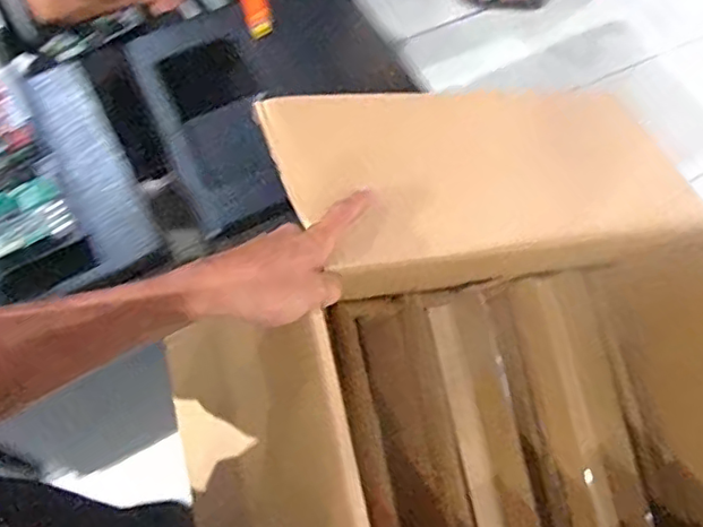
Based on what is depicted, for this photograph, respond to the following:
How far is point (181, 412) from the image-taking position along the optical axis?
1.840 feet

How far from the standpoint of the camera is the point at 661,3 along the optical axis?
78.31 inches

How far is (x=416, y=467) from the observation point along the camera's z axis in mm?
672

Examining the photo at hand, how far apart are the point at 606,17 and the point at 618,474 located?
1.644 metres

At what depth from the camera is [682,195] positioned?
2.000ft

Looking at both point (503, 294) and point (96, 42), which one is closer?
point (503, 294)

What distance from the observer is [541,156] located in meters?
0.610

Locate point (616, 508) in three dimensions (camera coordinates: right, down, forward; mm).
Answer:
(305, 284, 767)

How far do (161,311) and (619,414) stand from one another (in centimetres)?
58.8

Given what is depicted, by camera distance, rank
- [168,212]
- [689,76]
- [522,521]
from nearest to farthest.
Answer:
[522,521]
[168,212]
[689,76]

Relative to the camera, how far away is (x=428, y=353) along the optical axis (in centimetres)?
67.0

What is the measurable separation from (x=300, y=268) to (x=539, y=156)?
288 mm

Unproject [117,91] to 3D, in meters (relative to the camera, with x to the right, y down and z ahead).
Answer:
(-0.372, -0.274, 1.009)

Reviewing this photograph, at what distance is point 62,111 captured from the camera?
95.4 cm

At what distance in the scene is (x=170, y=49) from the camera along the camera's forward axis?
1034 mm

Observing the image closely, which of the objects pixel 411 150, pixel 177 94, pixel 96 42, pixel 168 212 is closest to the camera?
pixel 411 150

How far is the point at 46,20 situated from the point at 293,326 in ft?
4.118

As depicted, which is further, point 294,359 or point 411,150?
point 411,150

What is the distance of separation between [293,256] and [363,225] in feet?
0.275

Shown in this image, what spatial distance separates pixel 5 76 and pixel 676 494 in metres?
1.070

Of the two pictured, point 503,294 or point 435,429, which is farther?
point 503,294

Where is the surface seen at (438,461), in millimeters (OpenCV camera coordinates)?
(88, 203, 668)

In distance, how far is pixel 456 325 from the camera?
71.8cm
